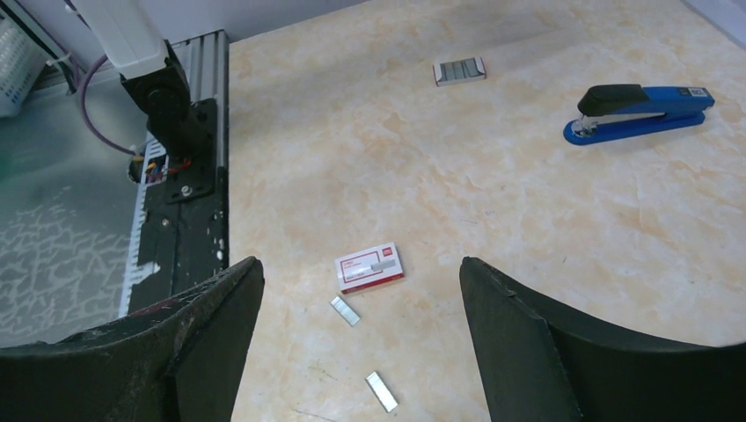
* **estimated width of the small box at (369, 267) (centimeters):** 3.9
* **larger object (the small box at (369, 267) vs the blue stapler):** blue stapler
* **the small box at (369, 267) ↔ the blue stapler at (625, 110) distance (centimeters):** 33.0
